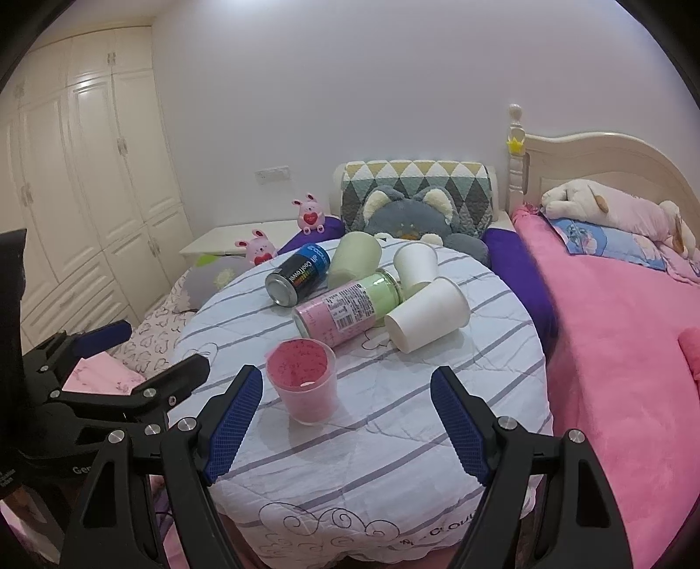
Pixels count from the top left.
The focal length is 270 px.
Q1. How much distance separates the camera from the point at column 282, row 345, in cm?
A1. roughly 25.9 centimeters

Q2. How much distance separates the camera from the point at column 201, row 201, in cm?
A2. roughly 167.4 centimeters

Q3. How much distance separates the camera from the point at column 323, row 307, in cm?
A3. roughly 31.0 centimeters

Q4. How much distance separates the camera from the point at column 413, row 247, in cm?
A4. roughly 39.4 centimeters

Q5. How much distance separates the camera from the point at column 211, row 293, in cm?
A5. roughly 116.6 centimeters

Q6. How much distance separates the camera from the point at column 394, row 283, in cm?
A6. roughly 34.2 centimeters

